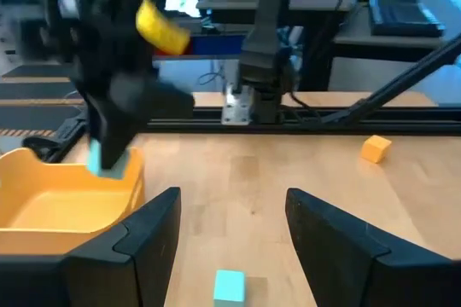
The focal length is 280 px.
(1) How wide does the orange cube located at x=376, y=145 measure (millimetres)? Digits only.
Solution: 32
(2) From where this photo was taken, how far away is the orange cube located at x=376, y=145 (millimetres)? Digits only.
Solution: 427
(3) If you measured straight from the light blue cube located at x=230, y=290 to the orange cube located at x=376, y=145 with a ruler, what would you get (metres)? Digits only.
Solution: 0.324
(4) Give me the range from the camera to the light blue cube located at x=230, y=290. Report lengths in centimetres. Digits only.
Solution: 26.5
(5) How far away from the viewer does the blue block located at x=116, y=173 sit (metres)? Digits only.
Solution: 0.280
